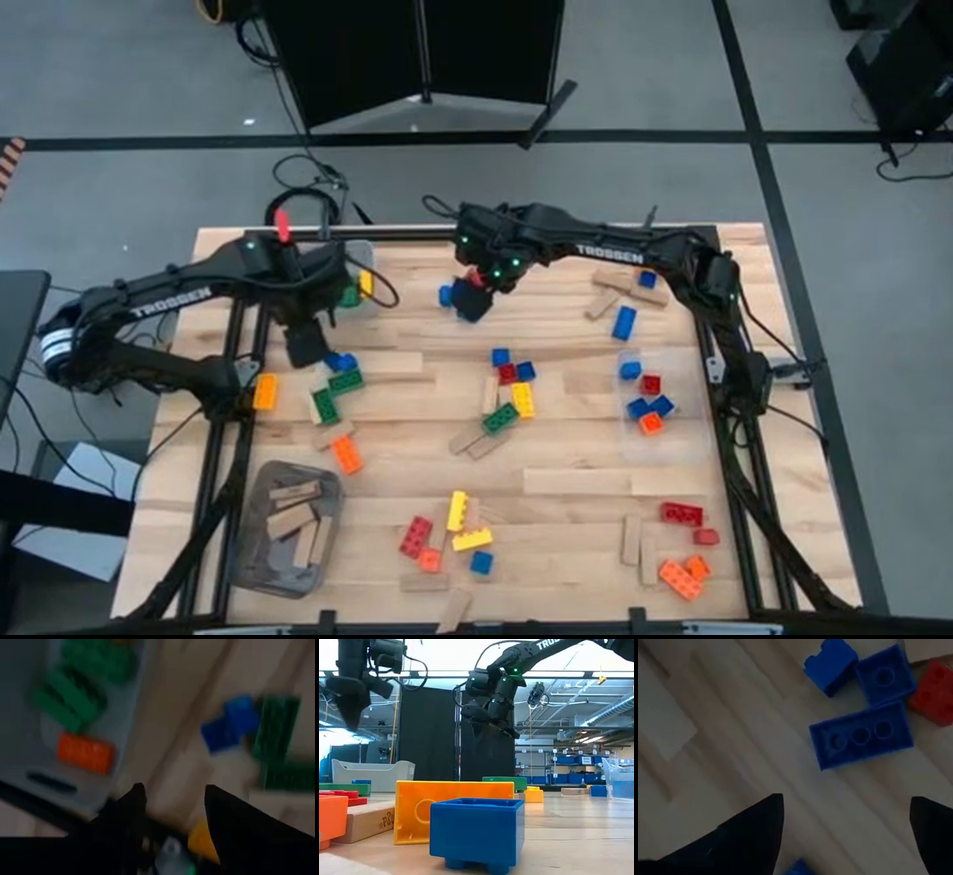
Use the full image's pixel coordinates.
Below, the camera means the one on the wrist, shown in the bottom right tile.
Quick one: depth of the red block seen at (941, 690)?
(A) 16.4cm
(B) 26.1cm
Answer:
(A)
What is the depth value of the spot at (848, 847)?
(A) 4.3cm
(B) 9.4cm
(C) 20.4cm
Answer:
(C)
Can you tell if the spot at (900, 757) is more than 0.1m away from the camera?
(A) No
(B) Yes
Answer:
(B)
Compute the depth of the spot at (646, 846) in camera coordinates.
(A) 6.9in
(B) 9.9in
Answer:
(B)
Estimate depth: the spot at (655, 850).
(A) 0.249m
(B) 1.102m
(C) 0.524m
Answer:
(A)
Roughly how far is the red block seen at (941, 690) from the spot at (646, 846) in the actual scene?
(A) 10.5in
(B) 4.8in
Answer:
(A)
